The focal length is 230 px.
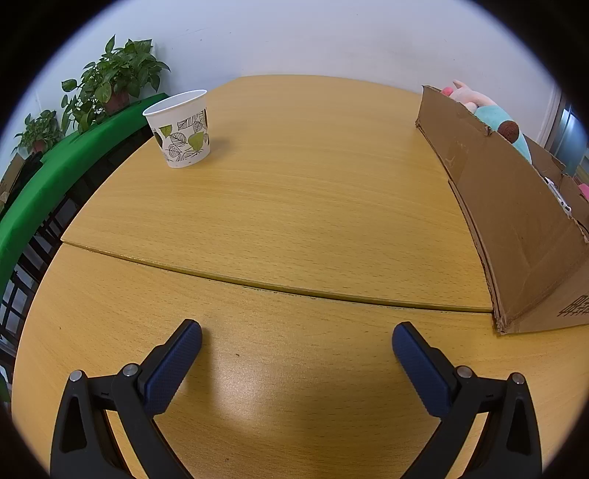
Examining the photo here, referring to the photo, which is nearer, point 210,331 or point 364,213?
point 210,331

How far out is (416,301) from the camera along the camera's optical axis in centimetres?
11.8

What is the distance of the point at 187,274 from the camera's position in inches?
5.14

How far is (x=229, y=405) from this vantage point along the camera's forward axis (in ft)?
0.287

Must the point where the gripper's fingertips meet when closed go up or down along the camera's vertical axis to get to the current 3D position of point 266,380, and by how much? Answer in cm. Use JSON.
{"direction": "down", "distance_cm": 2.5}

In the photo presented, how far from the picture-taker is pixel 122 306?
11.5cm

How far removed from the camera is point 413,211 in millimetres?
164

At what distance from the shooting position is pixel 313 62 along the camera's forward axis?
548mm

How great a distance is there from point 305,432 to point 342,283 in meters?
0.083

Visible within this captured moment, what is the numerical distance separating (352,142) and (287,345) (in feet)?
0.745

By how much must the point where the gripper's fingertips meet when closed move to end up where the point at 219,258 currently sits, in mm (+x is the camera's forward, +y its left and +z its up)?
(6, 48, 33)

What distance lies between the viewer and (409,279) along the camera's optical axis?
127 millimetres

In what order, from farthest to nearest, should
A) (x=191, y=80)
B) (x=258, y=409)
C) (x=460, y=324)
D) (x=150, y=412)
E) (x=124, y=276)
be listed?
(x=191, y=80), (x=124, y=276), (x=460, y=324), (x=258, y=409), (x=150, y=412)

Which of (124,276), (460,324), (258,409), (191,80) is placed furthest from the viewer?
(191,80)

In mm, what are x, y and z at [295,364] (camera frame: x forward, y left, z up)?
(101, 0, -53)

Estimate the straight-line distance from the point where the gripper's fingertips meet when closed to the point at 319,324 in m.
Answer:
0.021

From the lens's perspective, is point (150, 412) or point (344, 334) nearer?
point (150, 412)

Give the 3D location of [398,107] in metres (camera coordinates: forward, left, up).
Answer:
(0.364, -0.215, 0.308)

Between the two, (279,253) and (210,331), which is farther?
(279,253)

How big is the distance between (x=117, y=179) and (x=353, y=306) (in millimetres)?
298

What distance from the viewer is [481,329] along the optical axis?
0.338 feet

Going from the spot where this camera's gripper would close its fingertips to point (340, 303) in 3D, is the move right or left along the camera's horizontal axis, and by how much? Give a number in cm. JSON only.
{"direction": "right", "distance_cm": 2.4}

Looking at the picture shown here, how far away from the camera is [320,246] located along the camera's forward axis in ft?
0.468

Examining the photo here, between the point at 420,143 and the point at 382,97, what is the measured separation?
0.928 ft

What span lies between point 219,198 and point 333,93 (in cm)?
40.1

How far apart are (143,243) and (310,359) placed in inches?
5.69

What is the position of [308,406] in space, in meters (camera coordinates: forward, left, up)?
(0.088, -0.006, -0.070)
